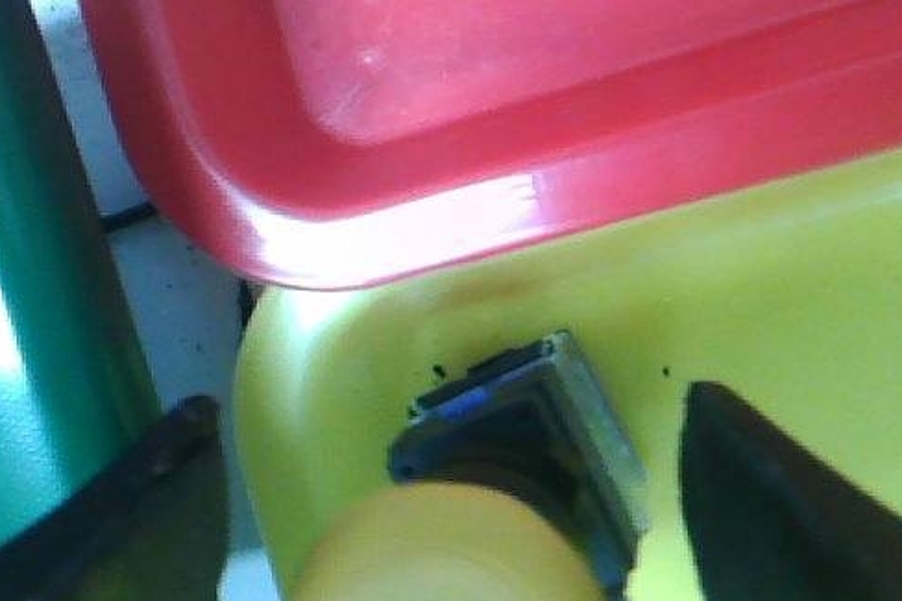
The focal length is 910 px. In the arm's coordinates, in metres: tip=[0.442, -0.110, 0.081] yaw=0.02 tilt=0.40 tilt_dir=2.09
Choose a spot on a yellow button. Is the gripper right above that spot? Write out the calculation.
Yellow button: at (442, 579)
Going straight down, the gripper lands at: (470, 461)
Gap right in the image ≈ 0.000 m
Gap up in the image ≈ -0.007 m
Image right, in the arm's axes = (cos(yaw), sin(yaw)) = (cos(0.02), sin(0.02)) = (1.000, 0.020)
Image up, in the arm's axes = (-sin(yaw), cos(yaw)) = (-0.020, 1.000)
Move = gap right · image right + gap up · image up = 0.000 · (1.000, 0.020) + (-0.007) · (-0.020, 1.000) = (0.000, -0.007) m
New position = tip + move = (0.442, -0.110) + (0.000, -0.007) = (0.442, -0.117) m
Length of the move = √(0.000² + (-0.007)²) = 0.007 m
Lined up (within 0.02 m)? 0.007 < 0.02, so yes
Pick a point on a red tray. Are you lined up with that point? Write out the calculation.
Red tray: at (546, 12)
Going straight down, the gripper lands at: (470, 461)
Gap right in the image ≈ 0.004 m
Gap up in the image ≈ 0.069 m
Image right, in the arm's axes = (cos(yaw), sin(yaw)) = (cos(0.02), sin(0.02)) = (1.000, 0.020)
Image up, in the arm's axes = (-sin(yaw), cos(yaw)) = (-0.020, 1.000)
Move = gap right · image right + gap up · image up = 0.004 · (1.000, 0.020) + 0.069 · (-0.020, 1.000) = (0.003, 0.069) m
New position = tip + move = (0.442, -0.110) + (0.003, 0.069) = (0.445, -0.041) m
Length of the move = √(0.003² + 0.069²) = 0.069 m
Lined up (within 0.02 m)? 0.069 ≥ 0.02, so no
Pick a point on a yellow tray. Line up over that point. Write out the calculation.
Yellow tray: at (862, 296)
Going straight down, the gripper lands at: (470, 461)
Gap right in the image ≈ 0.060 m
Gap up in the image ≈ 0.015 m
Image right, in the arm's axes = (cos(yaw), sin(yaw)) = (cos(0.02), sin(0.02)) = (1.000, 0.020)
Image up, in the arm's axes = (-sin(yaw), cos(yaw)) = (-0.020, 1.000)
Move = gap right · image right + gap up · image up = 0.060 · (1.000, 0.020) + 0.015 · (-0.020, 1.000) = (0.060, 0.016) m
New position = tip + move = (0.442, -0.110) + (0.060, 0.016) = (0.502, -0.094) m
Length of the move = √(0.060² + 0.016²) = 0.062 m
Lined up before moving (within 0.02 m)? 0.062 ≥ 0.02, so no
